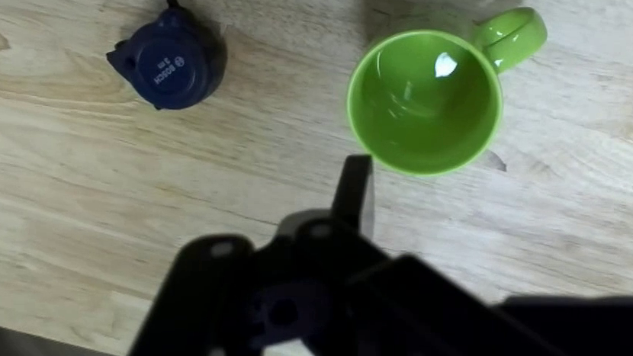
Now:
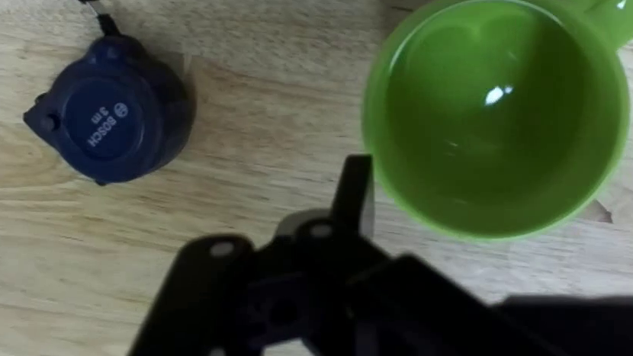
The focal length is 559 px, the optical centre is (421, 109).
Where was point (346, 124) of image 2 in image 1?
[331, 85]
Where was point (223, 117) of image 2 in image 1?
[245, 70]
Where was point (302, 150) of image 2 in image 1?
[299, 99]
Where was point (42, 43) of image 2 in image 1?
[116, 2]
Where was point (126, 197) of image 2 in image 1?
[169, 118]
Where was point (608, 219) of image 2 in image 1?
[503, 169]
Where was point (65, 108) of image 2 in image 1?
[139, 56]
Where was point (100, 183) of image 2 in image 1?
[157, 108]
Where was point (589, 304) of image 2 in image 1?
on the gripper
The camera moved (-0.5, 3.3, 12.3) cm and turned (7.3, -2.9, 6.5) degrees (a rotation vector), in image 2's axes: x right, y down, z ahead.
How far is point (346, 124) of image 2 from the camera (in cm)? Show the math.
Same point in image 1: (331, 85)
Lens distortion: small
Without the rotation = (331, 85) rotated by (-7.3, 2.9, -6.5) degrees = (361, 165)
Shift in y = 165 - 124 = 41 px
Pixels from centre = 165 - 109 = 56 px
Depth = (focal length × move down - pixels from centre × move ahead) / shift = (559 × 3.3 - 56 × 12.3) / 41 = (1844.7 - 688.8) / 41 = 1155.9 / 41 = 28.2 cm
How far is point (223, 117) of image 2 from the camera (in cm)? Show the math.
Same point in image 1: (245, 70)
Lens distortion: small
Without the rotation = (245, 70) rotated by (-7.3, 2.9, -6.5) degrees = (276, 160)
Shift in x = 276 - 223 = 53 px
Pixels from centre = 276 - 421 = -145 px
Depth = (focal length × move right - pixels from centre × move ahead) / shift = (559 × (-0.5) - (-145) × 12.3) / 53 = (-279.5 - (-1783.5)) / 53 = 1504 / 53 = 28.4 cm
